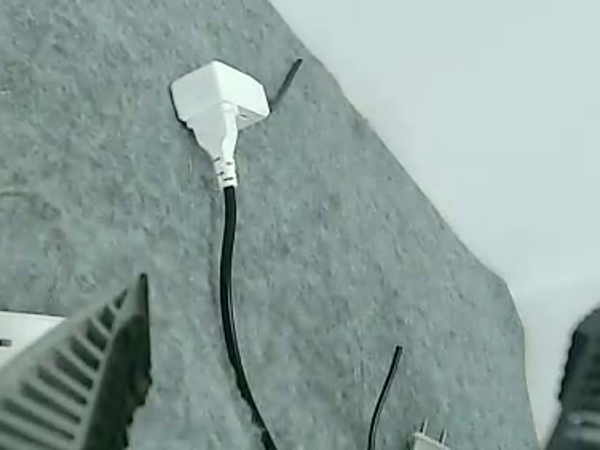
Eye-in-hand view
Input: Distance from camera to the spot at pixel x=447, y=294 minus distance to the spot at pixel x=37, y=146: what is it?
Output: 384 mm
Input: Distance from camera to the spot at pixel x=396, y=399 minus distance to the spot at pixel x=163, y=123: what is it?
Output: 138 mm
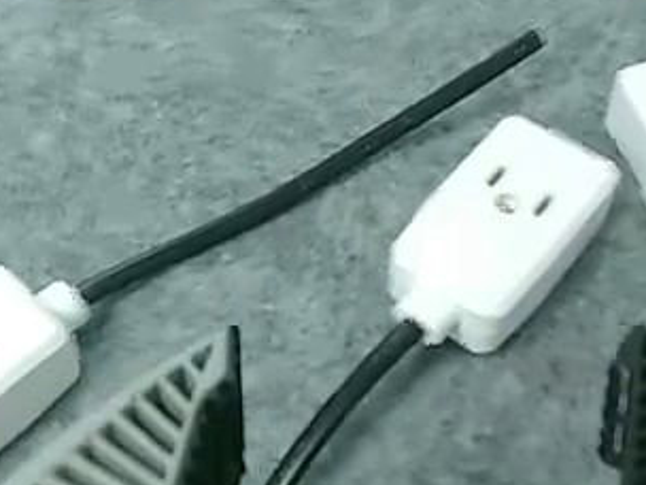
Input: Distance from camera to the spot at pixel x=415, y=88 minus distance to the spot at pixel x=383, y=307: what is it?
Output: 36 mm
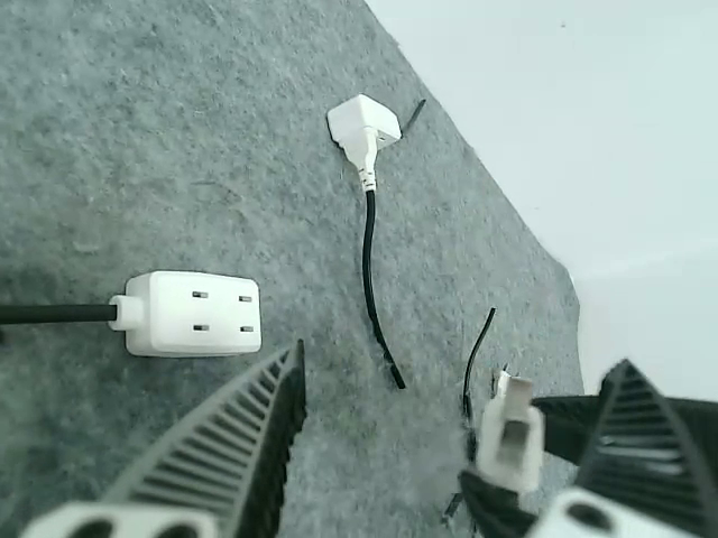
Input: Distance from camera to the spot at pixel x=277, y=126 minus distance to the spot at pixel x=281, y=328: what is it?
Output: 41 mm
